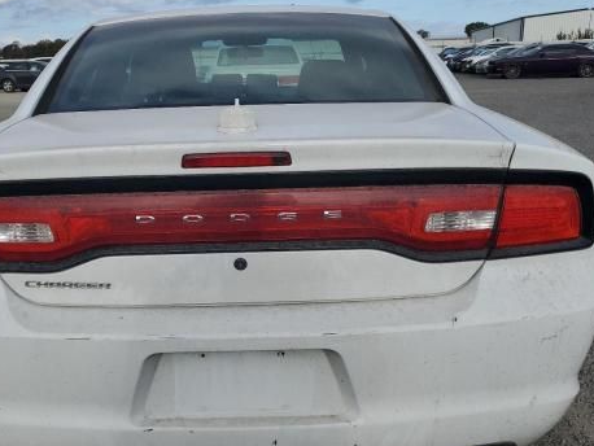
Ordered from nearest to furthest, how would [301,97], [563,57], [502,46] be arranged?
[301,97] → [563,57] → [502,46]

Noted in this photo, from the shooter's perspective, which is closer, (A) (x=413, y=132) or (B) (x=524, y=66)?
(A) (x=413, y=132)

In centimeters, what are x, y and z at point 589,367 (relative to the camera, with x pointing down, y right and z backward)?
(66, 133, -327)

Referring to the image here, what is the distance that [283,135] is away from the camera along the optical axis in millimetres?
1776

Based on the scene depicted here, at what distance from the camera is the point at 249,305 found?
1691mm

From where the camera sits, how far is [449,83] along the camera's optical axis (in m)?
2.68

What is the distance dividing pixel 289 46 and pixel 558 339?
5.55ft

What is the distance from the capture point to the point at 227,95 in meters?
2.57

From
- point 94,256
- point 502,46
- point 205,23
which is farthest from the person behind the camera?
point 502,46

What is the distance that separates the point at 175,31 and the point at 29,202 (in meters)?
1.47

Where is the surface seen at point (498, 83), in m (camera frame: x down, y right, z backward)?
(-5.80, 8.38, -30.15)

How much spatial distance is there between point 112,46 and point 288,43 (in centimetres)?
73

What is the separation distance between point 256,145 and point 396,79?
3.84 ft

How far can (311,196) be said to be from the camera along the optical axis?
169cm

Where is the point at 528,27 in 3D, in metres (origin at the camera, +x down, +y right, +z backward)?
(-21.51, 25.49, -80.26)

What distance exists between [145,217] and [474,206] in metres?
0.80

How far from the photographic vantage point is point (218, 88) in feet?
8.57

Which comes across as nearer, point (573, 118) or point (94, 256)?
point (94, 256)

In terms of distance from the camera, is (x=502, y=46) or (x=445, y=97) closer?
(x=445, y=97)

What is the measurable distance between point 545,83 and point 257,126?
2860cm

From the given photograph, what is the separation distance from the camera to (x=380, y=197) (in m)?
1.72

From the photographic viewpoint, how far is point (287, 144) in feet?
5.55

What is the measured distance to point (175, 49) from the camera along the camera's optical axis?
281 cm
